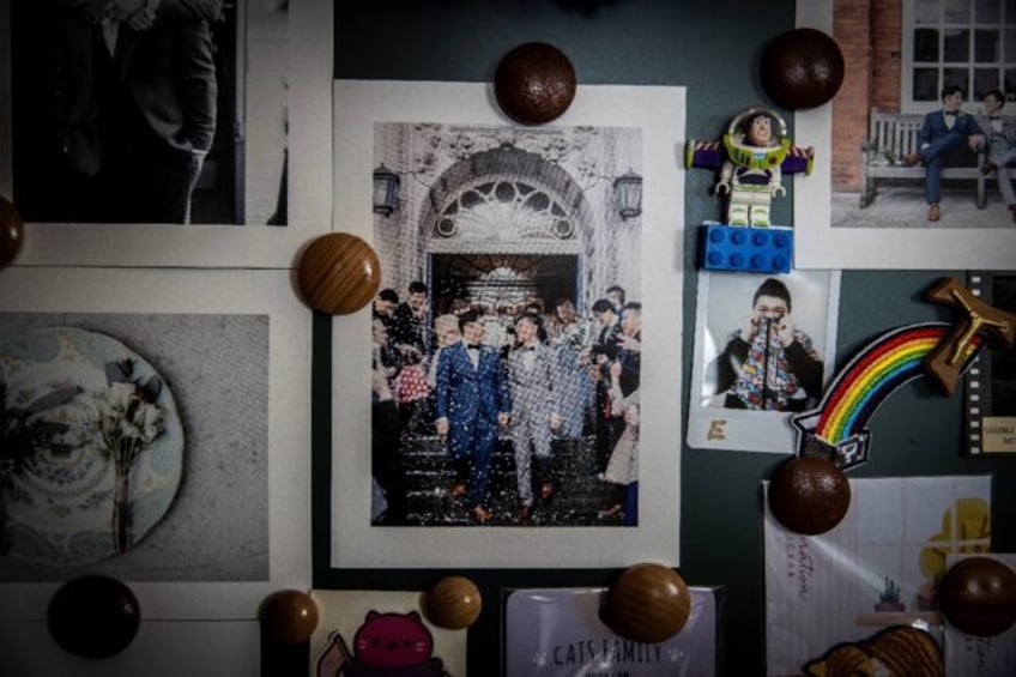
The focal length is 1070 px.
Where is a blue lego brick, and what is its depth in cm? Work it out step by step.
Location: (748, 248)
Edge pixels: (702, 247), (792, 251)
Span in pixels = √((792 − 702)² + (251 − 247)²) = 90 px
Real span ≈ 3.2 cm
Depth = focal length × real span ÷ span in pixels = 1070 × 3.2 ÷ 90 = 38.0 cm
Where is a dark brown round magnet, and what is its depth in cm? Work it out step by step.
Location: (94, 616)
Edge pixels: (47, 617), (140, 615)
Span in pixels = √((140 − 47)² + (617 − 615)²) = 93 px
Real span ≈ 3.3 cm
Depth = focal length × real span ÷ span in pixels = 1070 × 3.3 ÷ 93 = 38.0 cm
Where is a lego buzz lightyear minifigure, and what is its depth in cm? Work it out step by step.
Location: (751, 164)
Edge pixels: (733, 224), (767, 109)
Span in pixels = √((767 − 733)² + (224 − 109)²) = 120 px
Real span ≈ 4.3 cm
Depth = focal length × real span ÷ span in pixels = 1070 × 4.3 ÷ 120 = 38.3 cm
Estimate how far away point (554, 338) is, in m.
0.386
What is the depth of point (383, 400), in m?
0.385
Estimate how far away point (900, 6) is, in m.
0.386
